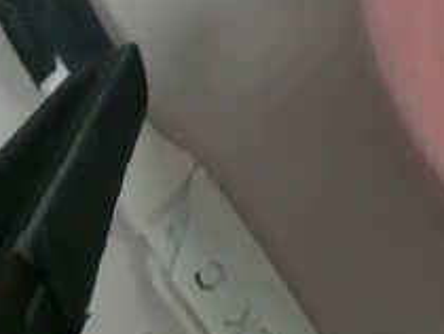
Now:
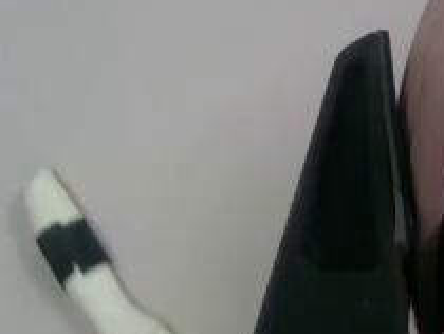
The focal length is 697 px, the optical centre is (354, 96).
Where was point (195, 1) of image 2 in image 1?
out of view
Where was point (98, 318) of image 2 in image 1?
hidden
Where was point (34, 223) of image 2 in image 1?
out of view
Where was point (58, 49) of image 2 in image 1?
out of view
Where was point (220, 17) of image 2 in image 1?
out of view
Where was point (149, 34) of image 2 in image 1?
out of view
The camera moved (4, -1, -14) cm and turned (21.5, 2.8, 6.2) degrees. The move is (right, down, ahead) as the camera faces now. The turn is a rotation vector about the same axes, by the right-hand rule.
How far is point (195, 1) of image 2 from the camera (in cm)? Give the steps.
Same point in image 1: out of view, so can't triangulate
Depth ≈ 43.2 cm
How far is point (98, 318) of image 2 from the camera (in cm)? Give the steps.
Same point in image 1: hidden, so can't triangulate
Depth ≈ 30.1 cm
